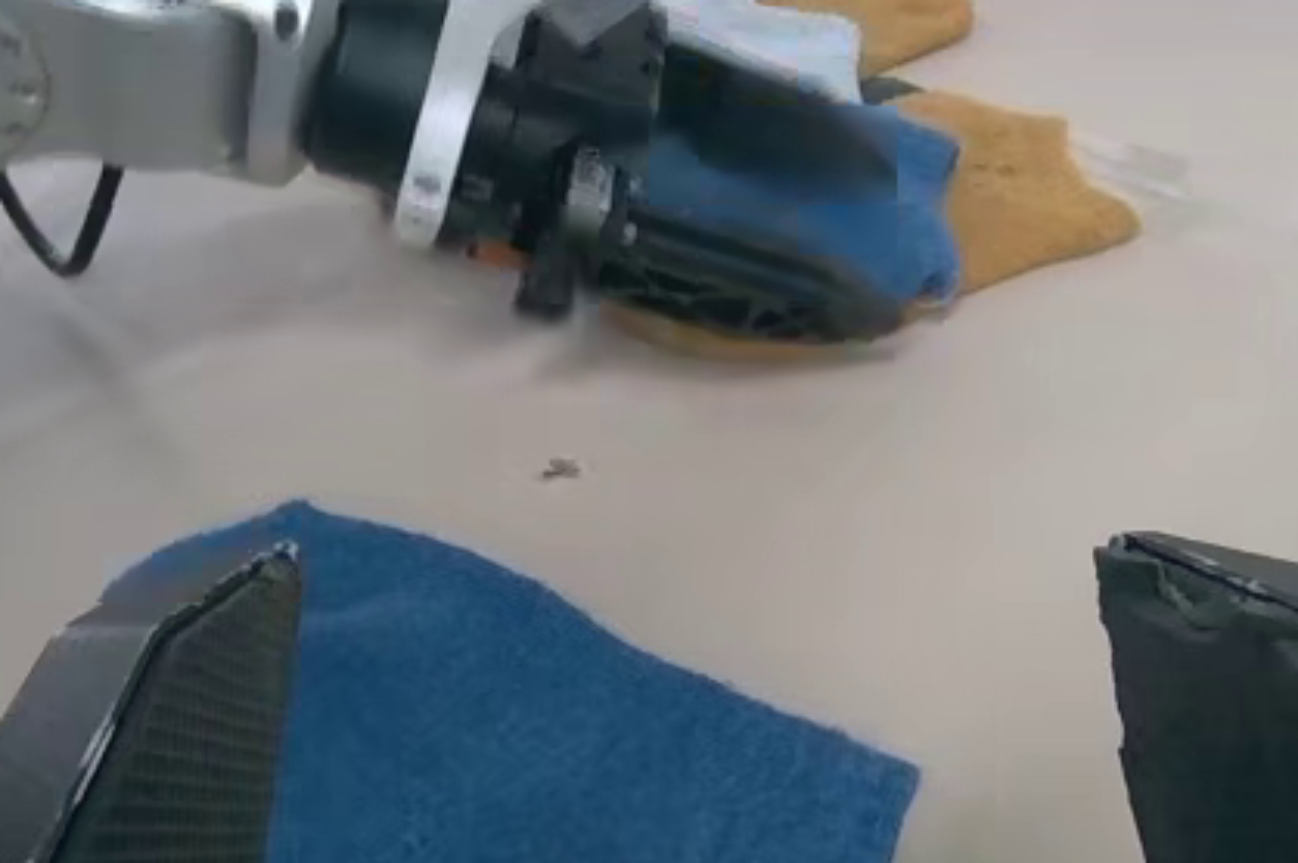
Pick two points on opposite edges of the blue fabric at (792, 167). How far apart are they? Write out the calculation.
Actual size: about 6.9 cm
Endpoints: (692, 127), (949, 229)
Apparent size = sqrt((949 - 692)^2 + (229 - 127)^2) = 277 px
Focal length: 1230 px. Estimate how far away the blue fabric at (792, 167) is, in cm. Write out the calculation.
Distance from the camera = focal length * actual size / apparent size = 1230 * 6.9 / 277 = 30.6 cm
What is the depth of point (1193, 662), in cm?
8.4
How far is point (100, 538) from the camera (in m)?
0.254
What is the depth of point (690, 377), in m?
0.288
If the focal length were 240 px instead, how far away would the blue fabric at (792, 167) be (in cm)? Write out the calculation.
Distance from the camera = focal length * actual size / apparent size = 240 * 6.9 / 277 = 6.0 cm
